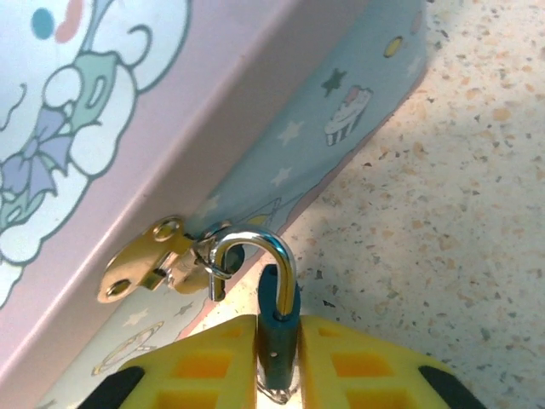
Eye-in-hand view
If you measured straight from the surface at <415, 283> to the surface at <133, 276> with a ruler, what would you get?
8 centimetres
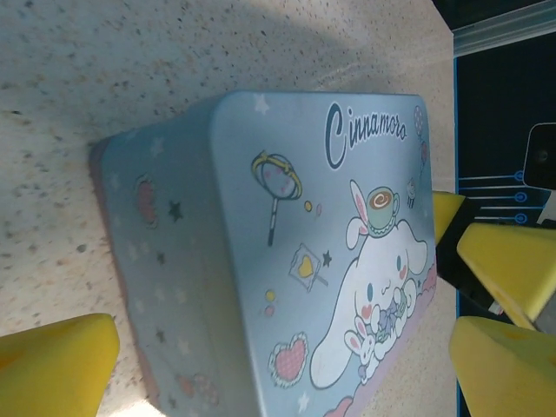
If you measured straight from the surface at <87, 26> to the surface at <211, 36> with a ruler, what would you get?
6 centimetres
